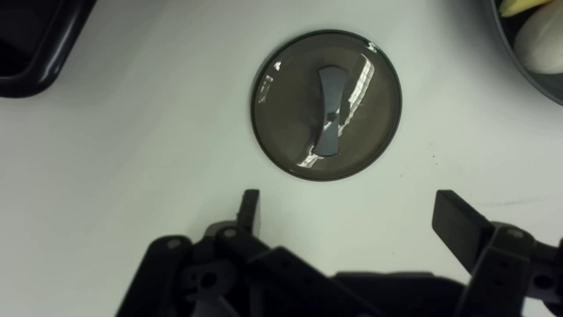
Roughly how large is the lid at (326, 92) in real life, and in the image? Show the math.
Real size ≈ 11.3 cm
Endpoints: (326, 30), (326, 180)
Size in pixels = 180 - 30 = 150 px
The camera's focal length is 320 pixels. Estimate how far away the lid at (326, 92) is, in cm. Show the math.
Distance = focal length · real size / size in pixels = 320 · 11.3 / 150 = 24.1 cm
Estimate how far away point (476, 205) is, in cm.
28.5
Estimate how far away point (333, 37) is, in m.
0.222
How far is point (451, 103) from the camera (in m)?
0.249
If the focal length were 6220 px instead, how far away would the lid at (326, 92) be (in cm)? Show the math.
Distance = focal length · real size / size in pixels = 6220 · 11.3 / 150 = 468.6 cm
